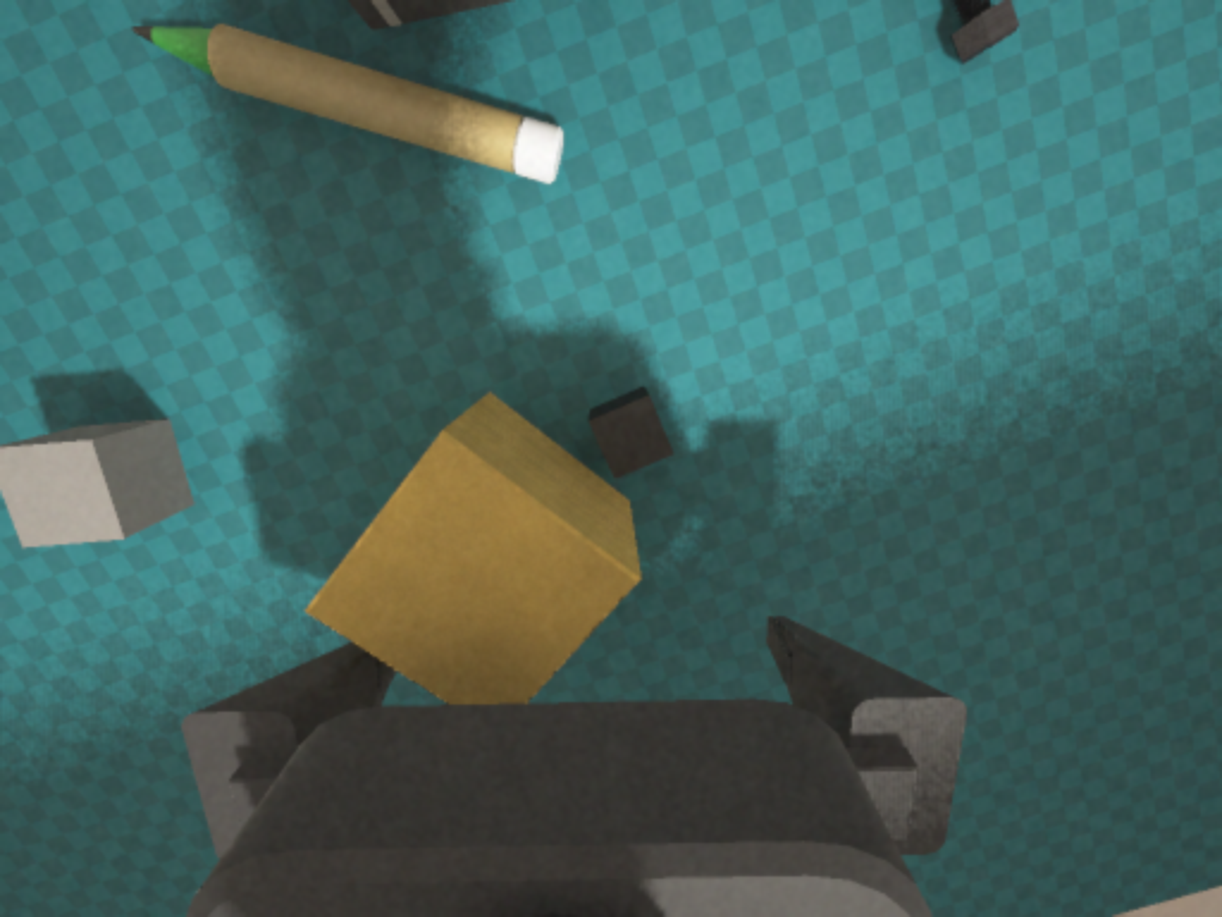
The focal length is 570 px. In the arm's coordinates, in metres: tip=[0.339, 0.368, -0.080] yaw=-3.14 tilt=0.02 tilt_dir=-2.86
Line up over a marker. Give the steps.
Marker: at (366, 99)
Going straight down, the gripper lands at: (588, 601)
Gap right in the image ≈ -0.049 m
Gap up in the image ≈ 0.145 m
Image right, in the arm's axes = (cos(yaw), sin(yaw)) = (cos(-3.14), sin(-3.14)) = (-1.000, -0.002)
Image up, in the arm's axes = (-sin(yaw), cos(yaw)) = (0.002, -1.000)
Move = gap right * image right + gap up * image up = -0.049 * (-1.000, -0.002) + 0.145 * (0.002, -1.000) = (0.049, -0.145) m
Goal = tip + move = (0.339, 0.368) + (0.049, -0.145) = (0.388, 0.223) m
Distance to move = sqrt(0.049^2 + (-0.145)^2) = 0.153 m
Lined up already (within 0.02 m)? 0.153 >= 0.02, so no
